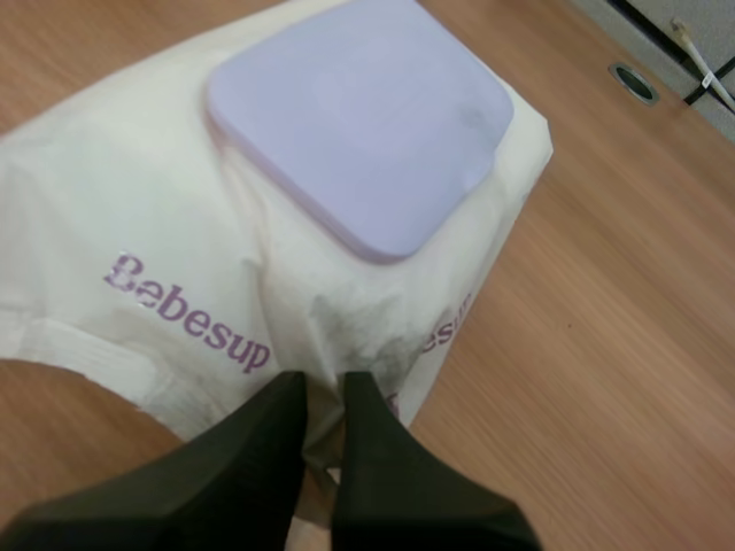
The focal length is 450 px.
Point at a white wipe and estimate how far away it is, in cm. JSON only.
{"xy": [164, 276], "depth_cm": 11.5}
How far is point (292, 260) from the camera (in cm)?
12.0
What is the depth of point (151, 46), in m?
0.206
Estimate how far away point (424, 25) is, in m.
0.164
